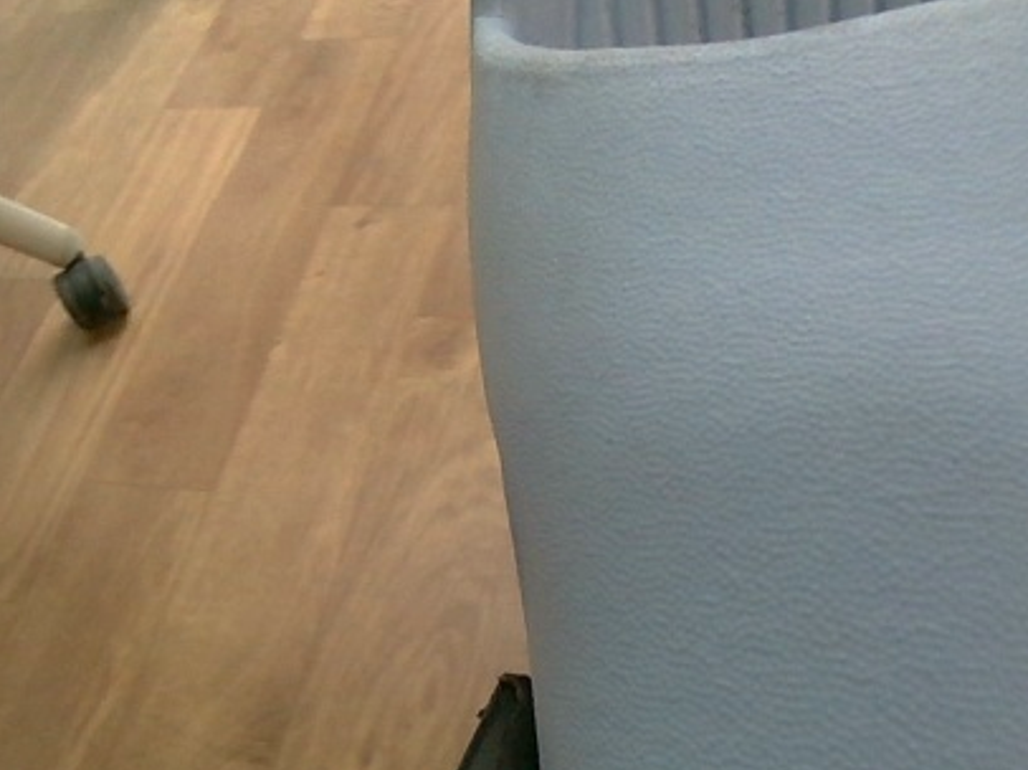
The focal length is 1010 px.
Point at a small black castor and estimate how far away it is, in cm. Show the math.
Pixel: (94, 297)
Edges: (76, 262), (110, 330)
Size in pixels = sqrt((110 - 76)^2 + (330 - 262)^2) = 76 px
Real size: about 6.2 cm
Depth = focal length * real size / size in pixels = 1010 * 6.2 / 76 = 82.4 cm
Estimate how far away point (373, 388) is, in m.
0.724
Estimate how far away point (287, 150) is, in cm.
92.2
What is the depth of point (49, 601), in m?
0.680
